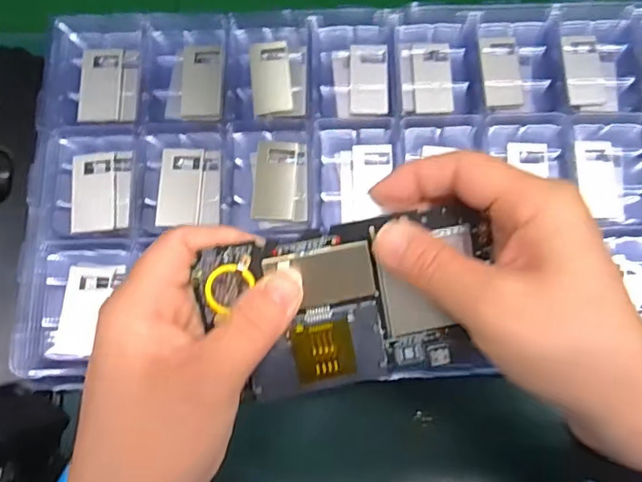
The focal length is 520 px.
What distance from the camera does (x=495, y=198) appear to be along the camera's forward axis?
18.8cm

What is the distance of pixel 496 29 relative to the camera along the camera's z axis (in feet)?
0.996

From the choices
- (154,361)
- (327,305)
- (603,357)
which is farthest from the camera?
(327,305)

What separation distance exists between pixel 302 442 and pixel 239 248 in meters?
0.204

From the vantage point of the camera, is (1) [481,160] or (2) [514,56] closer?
(1) [481,160]

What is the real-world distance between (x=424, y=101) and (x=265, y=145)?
9.3 centimetres

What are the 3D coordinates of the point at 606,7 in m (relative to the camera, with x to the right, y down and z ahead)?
(0.166, -0.135, 0.296)

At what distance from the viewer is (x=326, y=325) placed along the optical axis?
0.216 metres

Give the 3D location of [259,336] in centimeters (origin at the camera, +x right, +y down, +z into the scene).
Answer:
(-2.3, 3.6, 19.9)

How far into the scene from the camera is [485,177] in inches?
7.53

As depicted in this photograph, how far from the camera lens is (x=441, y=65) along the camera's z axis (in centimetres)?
29.9

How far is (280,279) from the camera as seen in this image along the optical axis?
20.9 centimetres

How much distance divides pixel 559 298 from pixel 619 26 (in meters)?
0.219

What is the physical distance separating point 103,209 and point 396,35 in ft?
0.620

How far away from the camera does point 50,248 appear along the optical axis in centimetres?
27.9

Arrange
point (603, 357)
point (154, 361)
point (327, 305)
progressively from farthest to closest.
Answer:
point (327, 305), point (154, 361), point (603, 357)

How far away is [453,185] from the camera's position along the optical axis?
19.9 cm

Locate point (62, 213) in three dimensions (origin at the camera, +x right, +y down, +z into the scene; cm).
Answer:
(-13.7, -1.4, 28.8)

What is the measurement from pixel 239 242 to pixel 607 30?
9.95 inches

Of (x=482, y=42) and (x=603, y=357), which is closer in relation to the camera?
(x=603, y=357)

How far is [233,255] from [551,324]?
123 mm

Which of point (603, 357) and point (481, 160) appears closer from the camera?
point (603, 357)

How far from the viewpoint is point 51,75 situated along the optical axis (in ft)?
0.977
